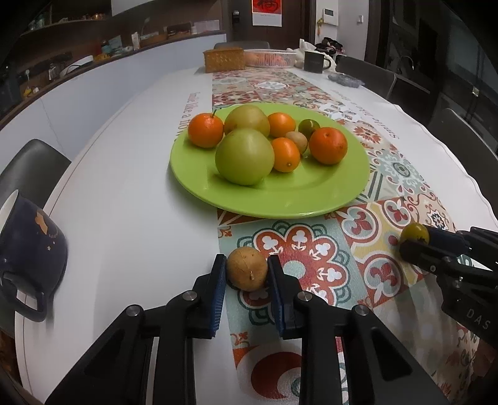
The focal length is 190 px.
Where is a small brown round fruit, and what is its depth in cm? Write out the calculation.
Pixel: (246, 273)
Endpoints: (227, 269), (267, 269)
Size in the image = 267 − 227 = 40 px
Real size ≈ 2.4 cm
Distance = focal length × real size / size in the image = 190 × 2.4 / 40 = 11.4 cm
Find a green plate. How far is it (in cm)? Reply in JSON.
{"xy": [280, 199], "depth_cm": 14.6}
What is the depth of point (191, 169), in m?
0.171
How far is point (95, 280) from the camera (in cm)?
11.9
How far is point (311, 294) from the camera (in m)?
0.079
